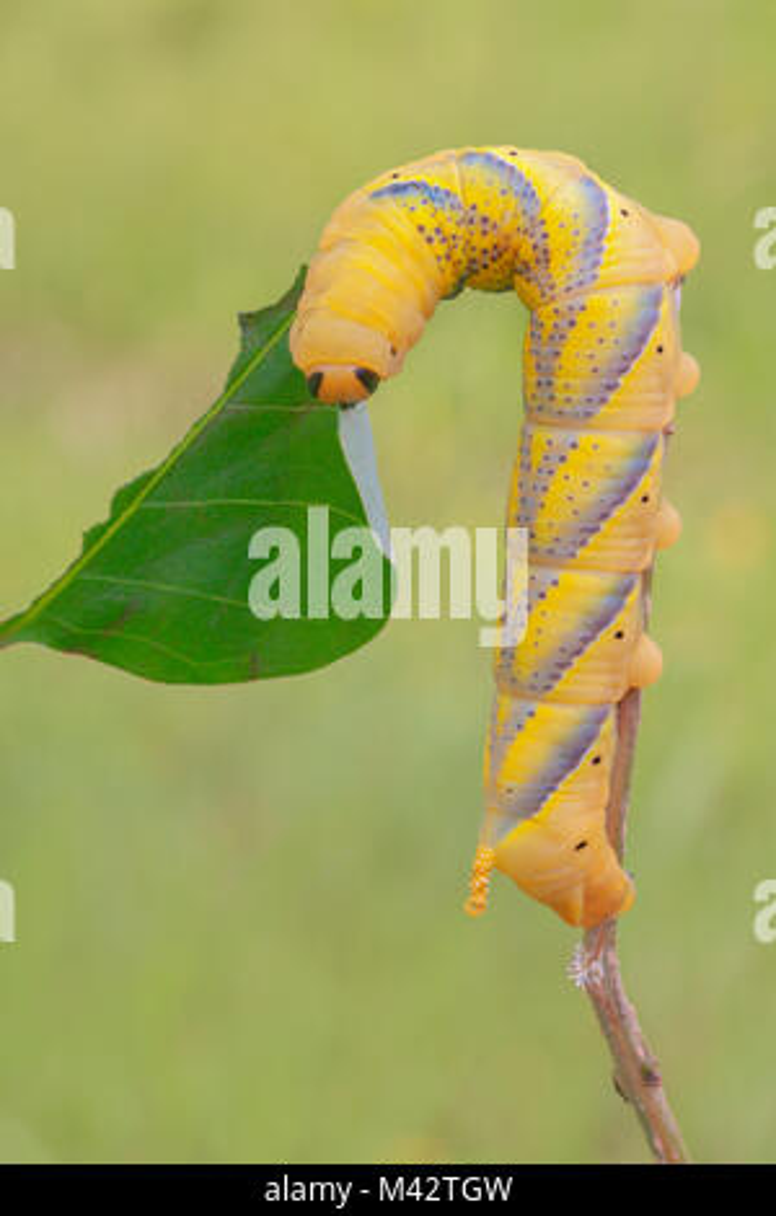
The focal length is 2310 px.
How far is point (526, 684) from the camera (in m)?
0.253
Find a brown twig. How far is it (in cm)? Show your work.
Location: (611, 984)
Edge pixels: (647, 575), (658, 1160)
Size in the image = √((658 - 647)² + (1160 - 575)²) = 585 px
True size ≈ 6.1 cm
Depth = focal length × true size / size in the image = 2310 × 6.1 / 585 = 24.1 cm
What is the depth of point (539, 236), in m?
0.243
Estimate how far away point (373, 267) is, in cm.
23.4
